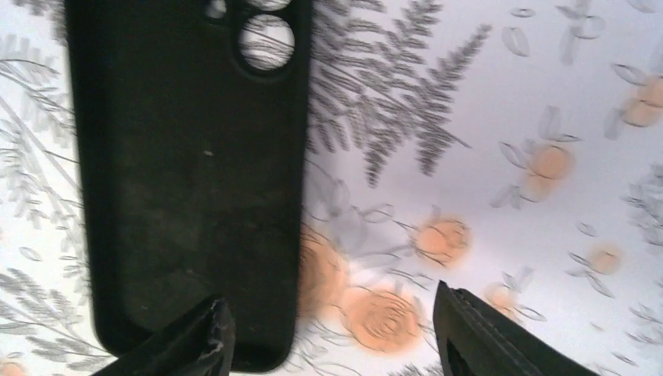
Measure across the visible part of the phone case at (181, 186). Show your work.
Real size ≈ 7.9 cm
Edge pixels: (82, 186), (301, 186)
Apparent size = 301 - 82 = 219 px
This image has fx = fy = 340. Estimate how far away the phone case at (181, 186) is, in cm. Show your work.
Distance from the camera = focal length × real size / apparent size = 340 × 7.9 / 219 = 12.3 cm
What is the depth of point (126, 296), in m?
0.133
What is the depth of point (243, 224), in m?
0.121
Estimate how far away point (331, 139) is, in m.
0.115
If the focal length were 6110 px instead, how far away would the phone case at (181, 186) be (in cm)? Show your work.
Distance from the camera = focal length × real size / apparent size = 6110 × 7.9 / 219 = 220.4 cm
